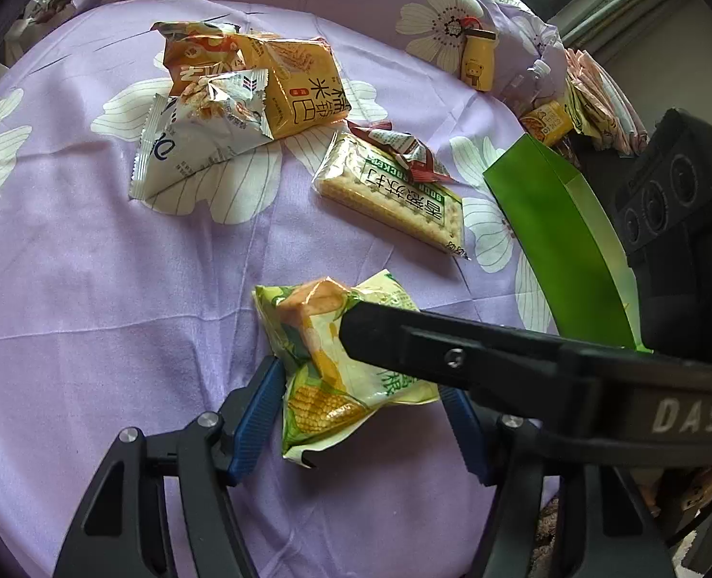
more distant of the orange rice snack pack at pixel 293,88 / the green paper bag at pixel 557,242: the green paper bag
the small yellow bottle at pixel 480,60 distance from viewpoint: 16 inches
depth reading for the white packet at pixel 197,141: 5 inches
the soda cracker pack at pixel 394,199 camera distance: 7 inches
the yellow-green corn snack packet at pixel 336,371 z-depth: 4 inches
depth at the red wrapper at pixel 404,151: 7 inches
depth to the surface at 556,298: 9 inches
